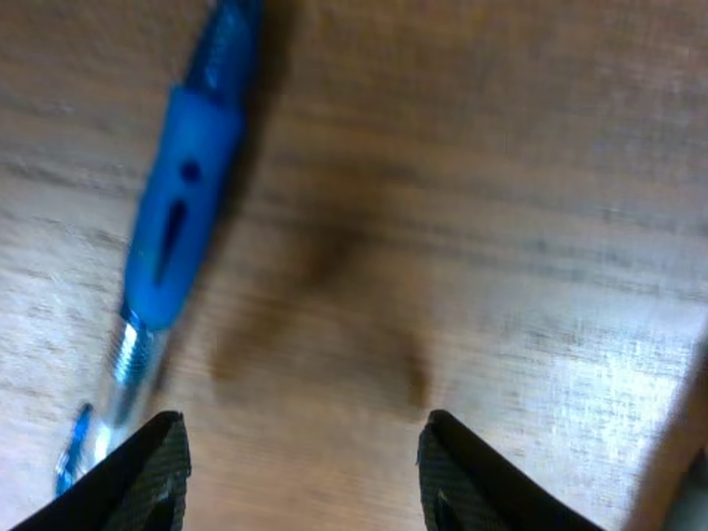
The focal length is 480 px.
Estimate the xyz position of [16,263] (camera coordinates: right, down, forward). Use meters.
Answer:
(-0.066, 0.000, 0.088)

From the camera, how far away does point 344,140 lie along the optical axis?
7.7 cm

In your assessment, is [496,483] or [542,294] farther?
[542,294]

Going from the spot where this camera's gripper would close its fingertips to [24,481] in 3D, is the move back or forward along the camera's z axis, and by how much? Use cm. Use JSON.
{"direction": "forward", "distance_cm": 2.1}

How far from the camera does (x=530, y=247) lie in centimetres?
8.4

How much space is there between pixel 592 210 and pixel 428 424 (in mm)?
47

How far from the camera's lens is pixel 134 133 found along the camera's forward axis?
0.252 feet

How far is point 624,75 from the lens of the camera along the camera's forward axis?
0.072m

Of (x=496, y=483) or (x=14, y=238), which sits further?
(x=14, y=238)

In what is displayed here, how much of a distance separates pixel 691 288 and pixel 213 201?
0.083 meters

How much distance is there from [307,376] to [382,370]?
15 millimetres

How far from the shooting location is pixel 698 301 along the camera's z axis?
0.289 ft

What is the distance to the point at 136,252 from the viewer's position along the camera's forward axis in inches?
3.03

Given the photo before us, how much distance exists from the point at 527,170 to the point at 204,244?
0.054m

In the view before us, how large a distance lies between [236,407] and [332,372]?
2.4 cm

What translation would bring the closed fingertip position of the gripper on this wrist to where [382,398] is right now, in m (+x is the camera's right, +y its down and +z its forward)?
(0.015, -0.006, 0.005)

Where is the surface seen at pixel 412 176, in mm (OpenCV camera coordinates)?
(9, -14, 79)

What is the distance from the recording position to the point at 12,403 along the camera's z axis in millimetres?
104

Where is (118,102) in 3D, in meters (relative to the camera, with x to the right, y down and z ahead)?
(-0.038, -0.027, 0.075)

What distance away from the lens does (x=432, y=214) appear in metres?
0.082

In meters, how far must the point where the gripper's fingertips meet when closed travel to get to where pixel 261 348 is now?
0.020

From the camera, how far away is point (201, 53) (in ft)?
0.226

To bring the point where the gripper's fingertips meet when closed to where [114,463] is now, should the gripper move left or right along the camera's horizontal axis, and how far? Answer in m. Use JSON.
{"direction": "left", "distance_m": 0.026}

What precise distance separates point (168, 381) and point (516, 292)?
0.072 m
